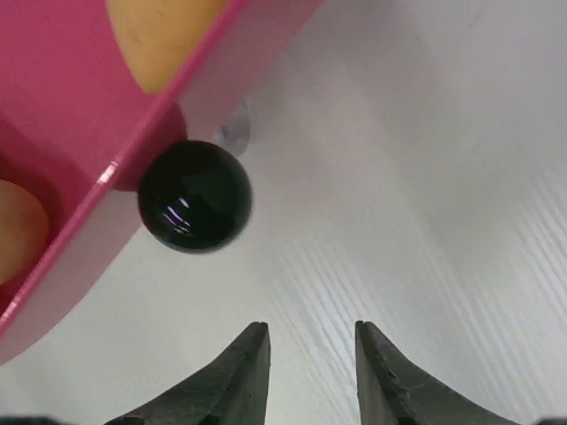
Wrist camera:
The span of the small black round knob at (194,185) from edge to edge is 2.7 cm.
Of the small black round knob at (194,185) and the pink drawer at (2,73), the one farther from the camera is the pink drawer.
